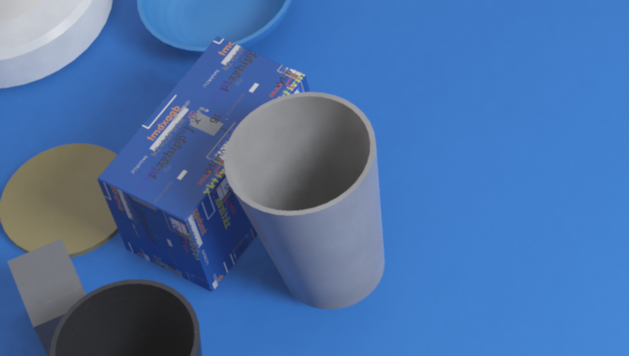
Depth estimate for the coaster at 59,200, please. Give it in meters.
1.52 m
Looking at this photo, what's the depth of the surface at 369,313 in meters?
1.43 m
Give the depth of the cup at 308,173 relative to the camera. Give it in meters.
1.43 m
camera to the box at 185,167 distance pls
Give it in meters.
1.42 m
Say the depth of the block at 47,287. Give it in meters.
1.42 m
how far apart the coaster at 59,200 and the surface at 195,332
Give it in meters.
0.20 m
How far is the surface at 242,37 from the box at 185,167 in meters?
0.17 m
